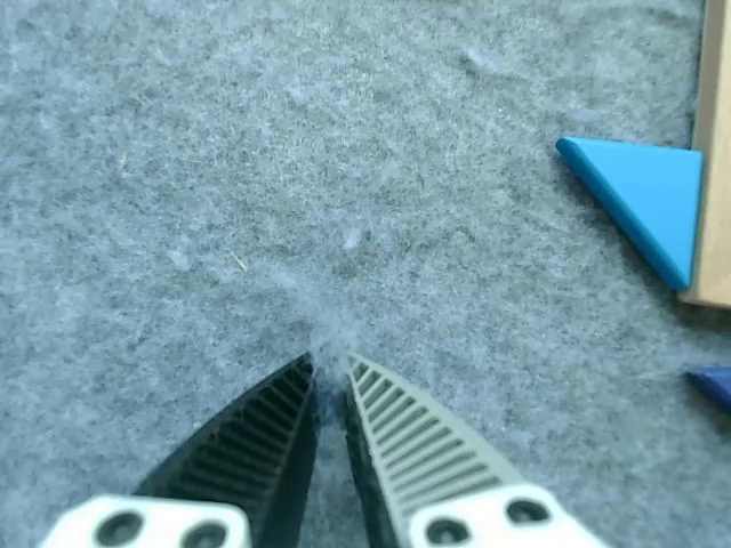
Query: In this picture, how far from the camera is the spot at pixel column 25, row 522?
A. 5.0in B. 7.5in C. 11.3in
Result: A
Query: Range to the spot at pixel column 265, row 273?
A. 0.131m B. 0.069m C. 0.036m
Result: A
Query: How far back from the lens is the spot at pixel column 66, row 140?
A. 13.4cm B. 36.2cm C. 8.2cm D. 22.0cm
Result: A
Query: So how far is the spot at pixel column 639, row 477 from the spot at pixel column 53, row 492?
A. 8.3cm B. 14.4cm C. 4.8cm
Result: B
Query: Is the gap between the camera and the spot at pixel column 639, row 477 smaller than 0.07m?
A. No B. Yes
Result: A
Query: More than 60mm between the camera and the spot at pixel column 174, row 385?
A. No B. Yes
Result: B
